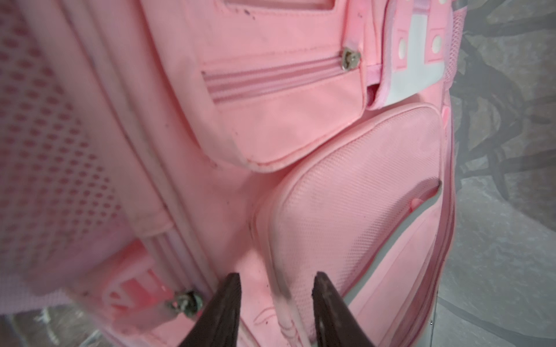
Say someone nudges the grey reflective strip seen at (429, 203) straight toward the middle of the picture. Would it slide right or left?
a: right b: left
b
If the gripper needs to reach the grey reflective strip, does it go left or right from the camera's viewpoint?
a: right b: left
a
